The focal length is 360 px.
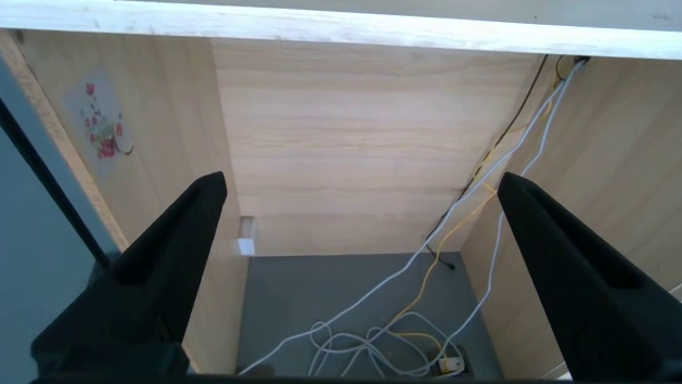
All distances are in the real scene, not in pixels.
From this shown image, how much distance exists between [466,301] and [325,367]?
46.4 cm

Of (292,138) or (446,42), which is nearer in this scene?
(446,42)

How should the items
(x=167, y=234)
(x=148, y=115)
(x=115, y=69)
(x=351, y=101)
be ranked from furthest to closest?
(x=351, y=101) > (x=148, y=115) > (x=115, y=69) > (x=167, y=234)

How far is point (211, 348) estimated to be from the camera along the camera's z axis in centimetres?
70.3

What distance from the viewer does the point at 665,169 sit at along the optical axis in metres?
0.565

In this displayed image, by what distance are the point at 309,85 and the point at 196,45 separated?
22.6cm

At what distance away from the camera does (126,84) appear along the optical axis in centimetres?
35.1

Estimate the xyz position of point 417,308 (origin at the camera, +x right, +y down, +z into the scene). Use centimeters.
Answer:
(22.7, 34.6, 104.8)

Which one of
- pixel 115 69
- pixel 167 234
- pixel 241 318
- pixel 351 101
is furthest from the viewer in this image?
pixel 241 318

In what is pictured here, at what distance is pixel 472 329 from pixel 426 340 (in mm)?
147

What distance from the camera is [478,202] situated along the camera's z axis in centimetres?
101.7

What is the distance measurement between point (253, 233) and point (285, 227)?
0.104 metres

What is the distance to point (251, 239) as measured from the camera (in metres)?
0.936

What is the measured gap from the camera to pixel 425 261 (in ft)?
3.735

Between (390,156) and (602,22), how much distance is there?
0.648 metres

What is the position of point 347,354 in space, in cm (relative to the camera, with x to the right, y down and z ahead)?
(1.7, 44.1, 95.7)

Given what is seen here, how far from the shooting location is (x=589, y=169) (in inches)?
27.32

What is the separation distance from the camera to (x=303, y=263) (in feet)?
3.625

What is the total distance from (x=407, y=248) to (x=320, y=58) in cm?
70.1

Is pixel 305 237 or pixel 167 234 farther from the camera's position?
pixel 305 237

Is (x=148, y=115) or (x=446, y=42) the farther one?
(x=148, y=115)

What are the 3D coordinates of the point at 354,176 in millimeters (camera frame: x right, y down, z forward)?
(33, -37, 911)

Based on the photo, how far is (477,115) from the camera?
0.816 meters
